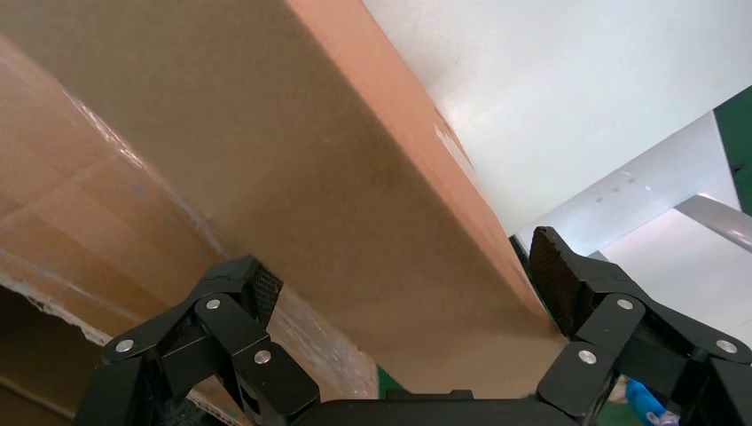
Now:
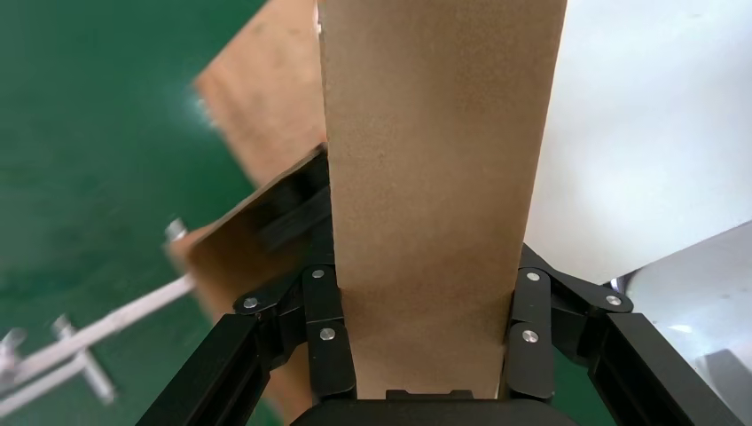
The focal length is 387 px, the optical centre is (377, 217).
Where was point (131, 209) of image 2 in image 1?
out of view
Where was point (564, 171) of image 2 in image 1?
[440, 93]
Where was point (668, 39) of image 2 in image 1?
out of view
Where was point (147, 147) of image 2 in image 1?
out of view
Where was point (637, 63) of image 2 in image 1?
out of view
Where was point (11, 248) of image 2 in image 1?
out of view
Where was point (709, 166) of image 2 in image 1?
[633, 66]
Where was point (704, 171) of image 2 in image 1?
[626, 75]
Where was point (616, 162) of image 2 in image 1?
[515, 71]
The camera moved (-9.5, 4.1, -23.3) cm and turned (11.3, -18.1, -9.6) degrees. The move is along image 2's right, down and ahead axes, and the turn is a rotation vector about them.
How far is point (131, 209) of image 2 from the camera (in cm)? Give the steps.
In image 1: out of view, so can't triangulate
Depth by eye ≈ 99.1 cm
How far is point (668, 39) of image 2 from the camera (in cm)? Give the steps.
In image 1: out of view, so can't triangulate
Depth by eye ≈ 46.3 cm
